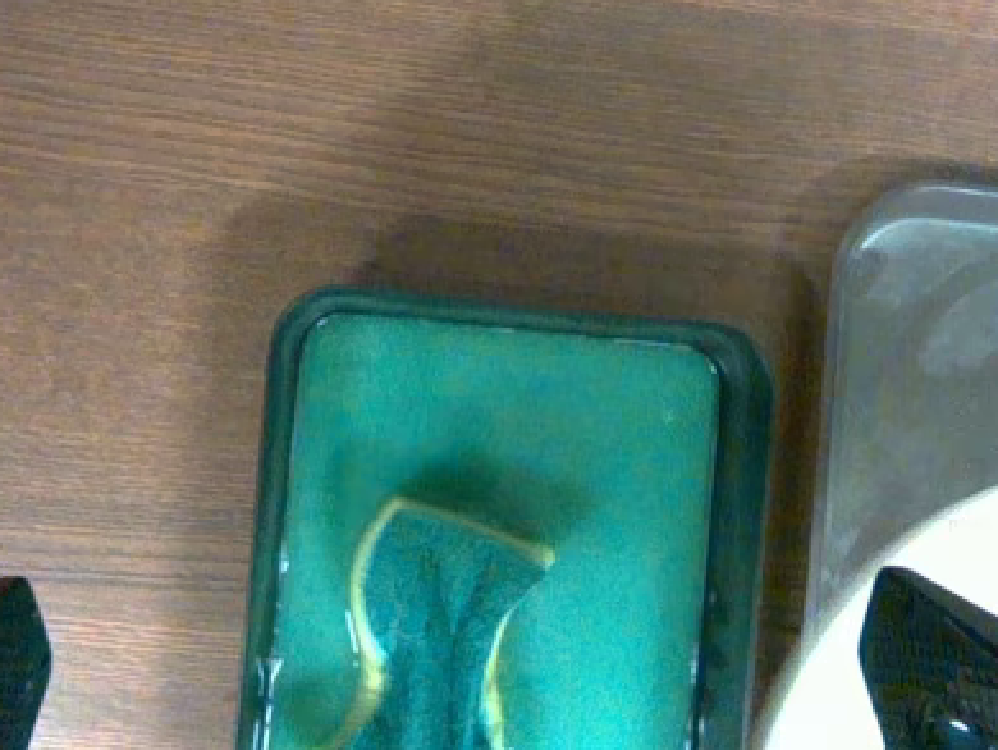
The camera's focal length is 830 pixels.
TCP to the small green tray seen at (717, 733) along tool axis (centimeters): 15.0
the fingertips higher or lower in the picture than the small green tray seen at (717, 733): higher
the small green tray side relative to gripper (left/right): right
